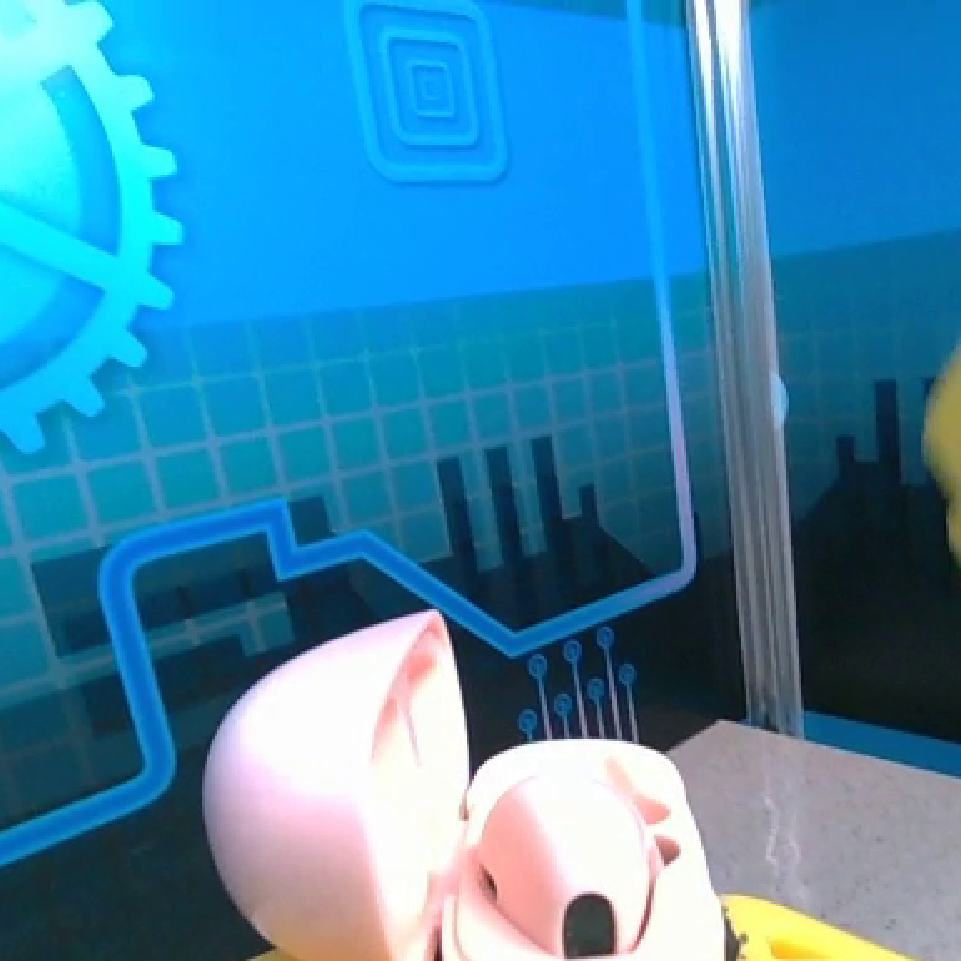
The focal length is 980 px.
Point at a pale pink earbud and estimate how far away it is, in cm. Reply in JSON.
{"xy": [567, 854], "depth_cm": 6.9}
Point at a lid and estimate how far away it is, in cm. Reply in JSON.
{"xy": [340, 760], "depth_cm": 6.4}
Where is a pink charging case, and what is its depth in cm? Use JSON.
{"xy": [380, 862], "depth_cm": 6.3}
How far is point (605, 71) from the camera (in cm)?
73.6
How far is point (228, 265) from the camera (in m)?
0.561
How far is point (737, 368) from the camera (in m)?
0.845
